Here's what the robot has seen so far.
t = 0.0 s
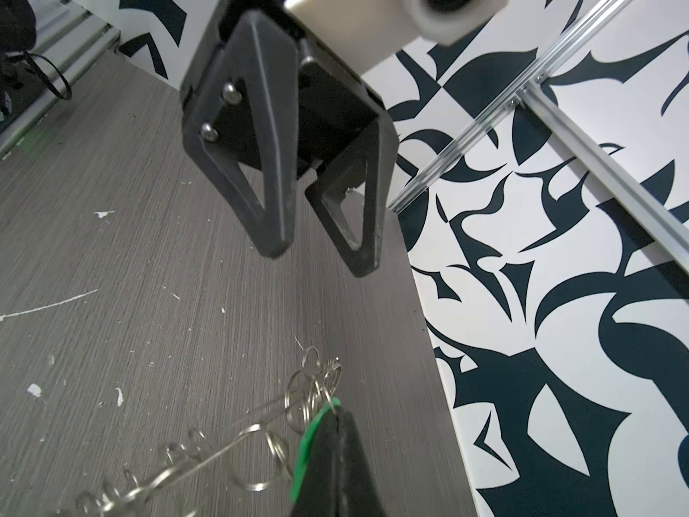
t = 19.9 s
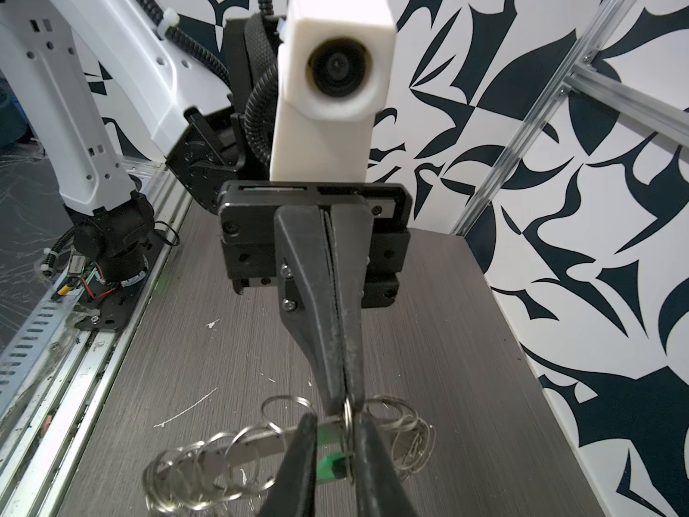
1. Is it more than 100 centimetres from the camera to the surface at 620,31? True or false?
false
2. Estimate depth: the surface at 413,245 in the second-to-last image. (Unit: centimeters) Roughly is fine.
81 centimetres
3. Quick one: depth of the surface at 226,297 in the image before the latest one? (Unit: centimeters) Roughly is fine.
39 centimetres
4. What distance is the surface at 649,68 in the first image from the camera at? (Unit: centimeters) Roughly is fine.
50 centimetres
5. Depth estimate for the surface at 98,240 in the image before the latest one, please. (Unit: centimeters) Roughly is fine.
33 centimetres
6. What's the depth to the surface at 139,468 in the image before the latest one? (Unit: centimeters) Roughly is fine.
25 centimetres
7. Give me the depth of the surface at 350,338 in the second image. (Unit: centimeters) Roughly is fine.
10 centimetres
